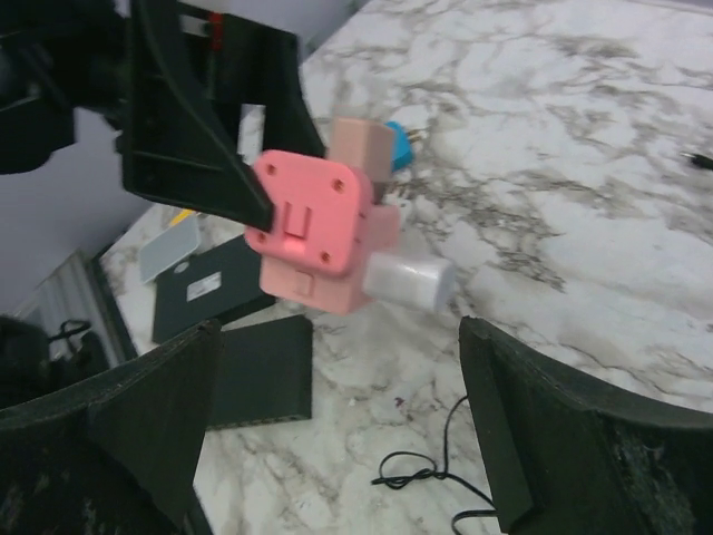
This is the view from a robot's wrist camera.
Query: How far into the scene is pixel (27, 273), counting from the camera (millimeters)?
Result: 694 mm, roughly.
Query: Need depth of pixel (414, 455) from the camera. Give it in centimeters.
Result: Roughly 35.9 cm.
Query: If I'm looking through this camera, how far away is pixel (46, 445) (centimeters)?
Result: I'd estimate 6.5 cm.
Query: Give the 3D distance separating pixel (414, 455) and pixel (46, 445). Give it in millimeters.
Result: approx 333 mm
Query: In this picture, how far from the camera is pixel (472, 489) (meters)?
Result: It's roughly 0.330 m from the lens.
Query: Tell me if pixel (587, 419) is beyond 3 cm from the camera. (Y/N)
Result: Y
